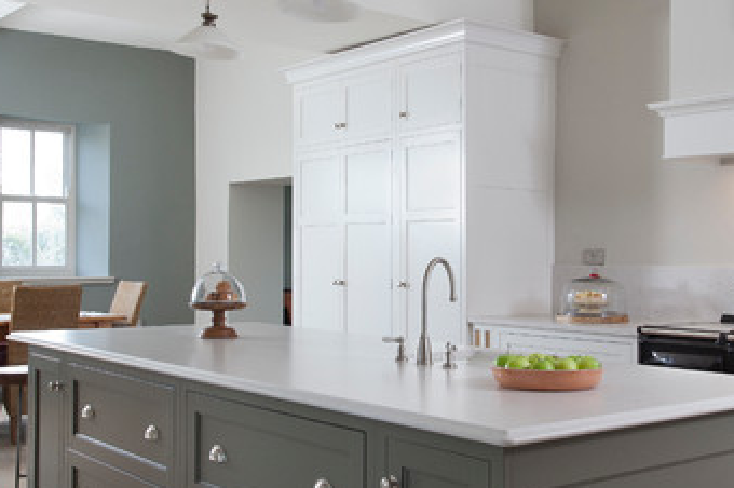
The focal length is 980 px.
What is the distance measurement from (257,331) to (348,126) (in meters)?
2.15

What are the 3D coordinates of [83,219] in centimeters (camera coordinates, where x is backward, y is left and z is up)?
(-903, 253, 22)

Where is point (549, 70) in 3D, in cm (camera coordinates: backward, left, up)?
(-555, -105, 100)

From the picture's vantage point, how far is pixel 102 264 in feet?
29.0

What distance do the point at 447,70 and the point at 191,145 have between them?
4.50 m

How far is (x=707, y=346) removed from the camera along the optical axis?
3.94 metres

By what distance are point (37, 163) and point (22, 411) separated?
2837mm

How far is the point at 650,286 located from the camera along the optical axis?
16.6 ft

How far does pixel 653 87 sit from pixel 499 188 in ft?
3.20

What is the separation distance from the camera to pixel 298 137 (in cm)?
636

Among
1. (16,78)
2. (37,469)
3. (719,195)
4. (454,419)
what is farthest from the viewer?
(16,78)

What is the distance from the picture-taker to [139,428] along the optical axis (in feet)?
10.4

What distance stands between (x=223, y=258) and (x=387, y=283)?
3493 mm

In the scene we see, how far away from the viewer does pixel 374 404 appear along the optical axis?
2.12 meters

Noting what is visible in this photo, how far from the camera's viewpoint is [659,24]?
16.4 feet

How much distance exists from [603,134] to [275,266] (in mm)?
4297

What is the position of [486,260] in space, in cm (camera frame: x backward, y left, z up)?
(-526, -65, -9)

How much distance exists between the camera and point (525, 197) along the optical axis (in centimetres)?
545

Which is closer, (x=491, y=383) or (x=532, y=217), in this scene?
(x=491, y=383)

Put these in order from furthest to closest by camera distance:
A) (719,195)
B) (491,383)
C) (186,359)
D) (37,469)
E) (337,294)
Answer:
(337,294) > (719,195) > (37,469) > (186,359) > (491,383)

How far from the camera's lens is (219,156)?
8934mm

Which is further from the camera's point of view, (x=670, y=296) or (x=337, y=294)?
(x=337, y=294)
